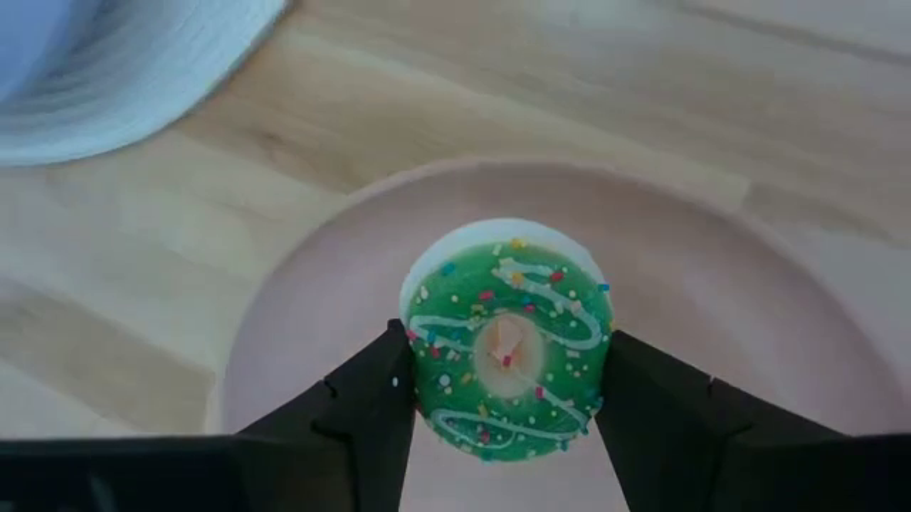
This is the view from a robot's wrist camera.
Using a camera-centered coordinate system with x right, y up, z backward, where is the small green donut, in cm? (0.9, -0.8, -8.8)
